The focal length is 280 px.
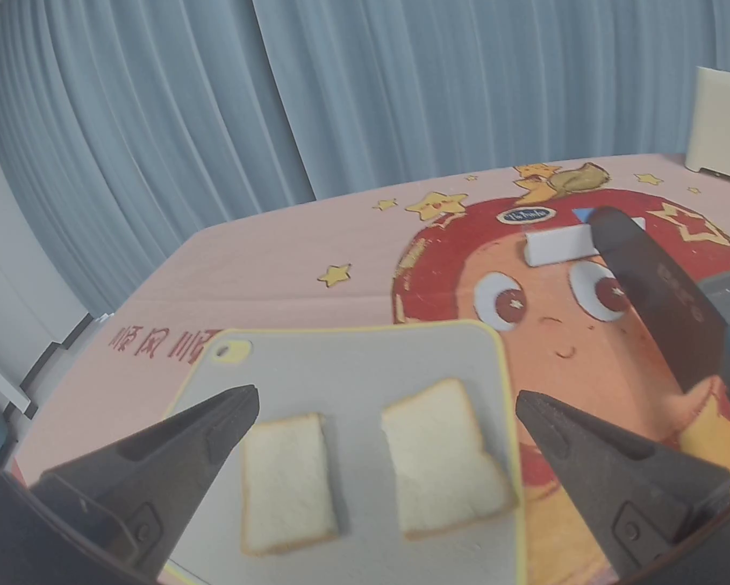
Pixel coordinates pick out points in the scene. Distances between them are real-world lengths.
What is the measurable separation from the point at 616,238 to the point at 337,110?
88.7 centimetres

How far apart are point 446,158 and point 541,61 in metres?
0.439

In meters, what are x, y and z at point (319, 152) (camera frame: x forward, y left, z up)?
(0.879, 0.165, 0.474)

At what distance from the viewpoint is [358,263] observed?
0.973 ft

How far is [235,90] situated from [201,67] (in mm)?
162

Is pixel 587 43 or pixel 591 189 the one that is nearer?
pixel 591 189

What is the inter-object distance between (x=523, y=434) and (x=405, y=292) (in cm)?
14.6

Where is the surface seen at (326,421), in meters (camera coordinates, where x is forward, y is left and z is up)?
(0.171, 0.025, -0.082)

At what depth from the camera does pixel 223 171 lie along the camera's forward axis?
3.343 ft

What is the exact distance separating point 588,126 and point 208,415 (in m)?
1.120

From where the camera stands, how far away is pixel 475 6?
49.5 cm

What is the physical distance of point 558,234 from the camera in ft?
0.654

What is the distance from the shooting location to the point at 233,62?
69.3 cm

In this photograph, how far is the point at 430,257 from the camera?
0.886 ft

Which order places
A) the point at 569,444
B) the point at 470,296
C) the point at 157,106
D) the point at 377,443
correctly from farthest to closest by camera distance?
1. the point at 157,106
2. the point at 470,296
3. the point at 377,443
4. the point at 569,444

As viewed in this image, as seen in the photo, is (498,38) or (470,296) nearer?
(470,296)

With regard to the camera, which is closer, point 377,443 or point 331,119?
point 377,443

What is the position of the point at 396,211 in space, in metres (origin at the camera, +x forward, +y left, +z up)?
(0.366, -0.042, 0.109)

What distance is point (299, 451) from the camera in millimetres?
149

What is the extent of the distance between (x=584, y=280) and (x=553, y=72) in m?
0.847

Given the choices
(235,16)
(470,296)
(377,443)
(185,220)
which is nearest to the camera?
(377,443)

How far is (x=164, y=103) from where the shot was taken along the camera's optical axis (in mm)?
846

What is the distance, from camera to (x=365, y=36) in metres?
0.629
